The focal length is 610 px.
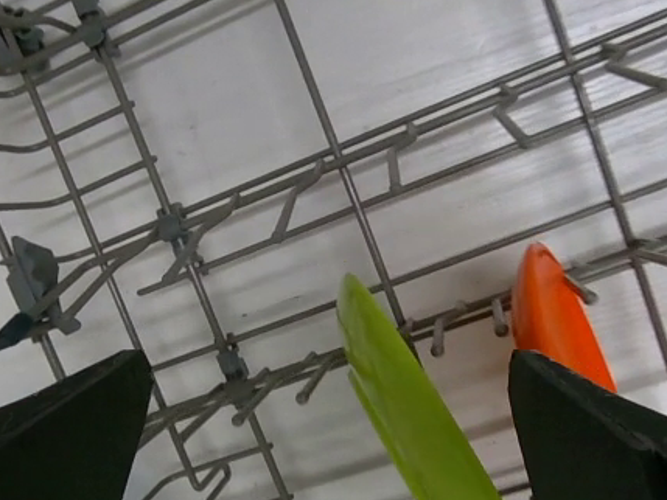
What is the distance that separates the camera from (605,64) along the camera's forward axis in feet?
0.92

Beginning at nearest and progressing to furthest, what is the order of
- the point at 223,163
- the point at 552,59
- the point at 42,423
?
the point at 42,423
the point at 552,59
the point at 223,163

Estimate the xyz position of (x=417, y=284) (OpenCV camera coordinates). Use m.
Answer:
(0.043, 0.018, 0.308)

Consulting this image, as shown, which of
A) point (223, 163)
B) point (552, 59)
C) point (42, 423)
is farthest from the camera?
point (223, 163)

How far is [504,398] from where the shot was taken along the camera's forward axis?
12.18 inches

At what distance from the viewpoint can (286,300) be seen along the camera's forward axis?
1.055 ft

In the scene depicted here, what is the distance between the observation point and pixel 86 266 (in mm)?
318

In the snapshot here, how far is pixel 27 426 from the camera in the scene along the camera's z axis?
95 mm

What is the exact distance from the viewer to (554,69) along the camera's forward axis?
0.29m

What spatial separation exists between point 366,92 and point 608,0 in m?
0.12

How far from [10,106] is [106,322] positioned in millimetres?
129

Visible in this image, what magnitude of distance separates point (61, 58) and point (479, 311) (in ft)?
0.83

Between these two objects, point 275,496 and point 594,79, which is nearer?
point 594,79

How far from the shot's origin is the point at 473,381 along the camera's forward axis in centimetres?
31.0

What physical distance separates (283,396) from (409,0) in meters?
0.21

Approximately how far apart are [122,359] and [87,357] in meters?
0.24

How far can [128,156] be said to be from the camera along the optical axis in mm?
328

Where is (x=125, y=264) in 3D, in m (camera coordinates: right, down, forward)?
(-0.114, 0.009, 0.335)

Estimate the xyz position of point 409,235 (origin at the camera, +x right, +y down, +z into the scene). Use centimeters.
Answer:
(3.8, -0.7, 30.8)

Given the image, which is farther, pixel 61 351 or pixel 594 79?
pixel 61 351

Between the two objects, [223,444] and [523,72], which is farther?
[223,444]

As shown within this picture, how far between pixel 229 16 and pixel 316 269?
0.13 m

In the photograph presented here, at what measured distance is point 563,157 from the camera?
0.29m
